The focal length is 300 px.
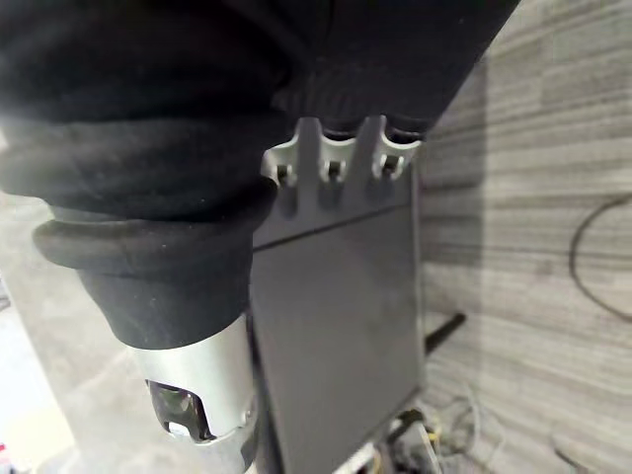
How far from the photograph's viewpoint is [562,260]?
1.896ft

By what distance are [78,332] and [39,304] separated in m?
0.036

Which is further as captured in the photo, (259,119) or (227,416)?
(227,416)

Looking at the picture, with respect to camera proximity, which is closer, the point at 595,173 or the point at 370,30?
the point at 370,30

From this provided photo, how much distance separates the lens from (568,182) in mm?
538

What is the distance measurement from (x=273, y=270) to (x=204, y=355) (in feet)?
0.925

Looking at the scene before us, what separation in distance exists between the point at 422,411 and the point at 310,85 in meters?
1.098

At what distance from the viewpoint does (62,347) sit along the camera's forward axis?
0.239 metres

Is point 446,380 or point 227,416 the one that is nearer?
point 227,416

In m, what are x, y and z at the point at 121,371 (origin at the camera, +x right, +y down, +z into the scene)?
(-0.166, 0.109, 0.268)

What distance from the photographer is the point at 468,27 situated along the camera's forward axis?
0.210 ft

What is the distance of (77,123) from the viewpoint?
1.81 inches

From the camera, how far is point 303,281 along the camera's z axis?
384 mm

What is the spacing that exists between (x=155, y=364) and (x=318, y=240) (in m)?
0.327

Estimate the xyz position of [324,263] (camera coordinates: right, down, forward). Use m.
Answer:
(0.022, 0.019, 0.402)

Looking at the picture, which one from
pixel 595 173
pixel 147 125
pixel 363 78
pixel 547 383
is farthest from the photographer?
pixel 547 383

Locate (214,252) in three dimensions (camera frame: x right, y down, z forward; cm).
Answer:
(-1.9, 0.1, 6.0)

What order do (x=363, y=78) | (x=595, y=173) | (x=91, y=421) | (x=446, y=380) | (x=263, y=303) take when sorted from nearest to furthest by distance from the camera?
(x=363, y=78)
(x=91, y=421)
(x=263, y=303)
(x=595, y=173)
(x=446, y=380)

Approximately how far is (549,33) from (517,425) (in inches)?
33.17

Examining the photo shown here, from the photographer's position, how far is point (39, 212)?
0.724ft

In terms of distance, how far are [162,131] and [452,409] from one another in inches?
41.67

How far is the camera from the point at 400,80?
3.02 inches

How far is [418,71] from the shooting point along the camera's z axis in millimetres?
74
